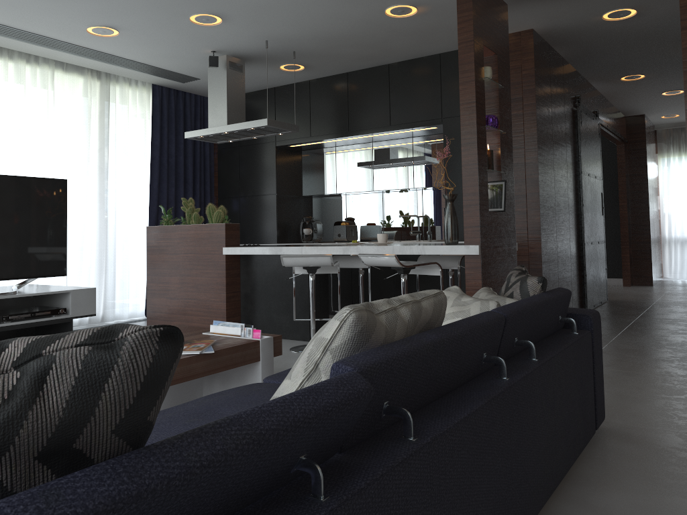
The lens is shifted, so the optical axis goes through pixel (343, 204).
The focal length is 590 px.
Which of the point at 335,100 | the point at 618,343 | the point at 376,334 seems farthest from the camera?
the point at 335,100

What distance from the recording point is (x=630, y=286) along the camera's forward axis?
8681 millimetres

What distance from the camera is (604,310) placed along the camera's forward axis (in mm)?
6209

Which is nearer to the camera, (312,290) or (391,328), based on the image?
(391,328)

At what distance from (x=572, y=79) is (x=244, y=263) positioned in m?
3.84

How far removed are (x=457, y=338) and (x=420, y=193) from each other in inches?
199

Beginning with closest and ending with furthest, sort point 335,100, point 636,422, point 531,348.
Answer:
point 531,348, point 636,422, point 335,100

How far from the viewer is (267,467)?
832mm

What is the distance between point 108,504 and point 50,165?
5.67 m

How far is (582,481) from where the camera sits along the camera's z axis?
77.9 inches

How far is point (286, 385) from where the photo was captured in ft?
4.20

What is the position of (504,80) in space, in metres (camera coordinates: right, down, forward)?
(1.17, -0.91, 4.31)

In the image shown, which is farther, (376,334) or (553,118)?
(553,118)

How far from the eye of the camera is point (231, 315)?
5040 millimetres

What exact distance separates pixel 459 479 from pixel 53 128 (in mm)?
5452

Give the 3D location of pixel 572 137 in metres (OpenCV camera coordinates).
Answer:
(2.33, -0.68, 6.03)

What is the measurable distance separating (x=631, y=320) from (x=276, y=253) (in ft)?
11.0

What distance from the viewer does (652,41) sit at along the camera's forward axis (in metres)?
5.43

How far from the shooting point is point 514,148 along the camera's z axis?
506 cm

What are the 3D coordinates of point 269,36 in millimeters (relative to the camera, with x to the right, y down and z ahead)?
(-634, -1438, 5067)

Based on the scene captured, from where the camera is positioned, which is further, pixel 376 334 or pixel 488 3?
pixel 488 3

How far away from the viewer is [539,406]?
174 cm

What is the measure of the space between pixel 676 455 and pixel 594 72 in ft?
16.7
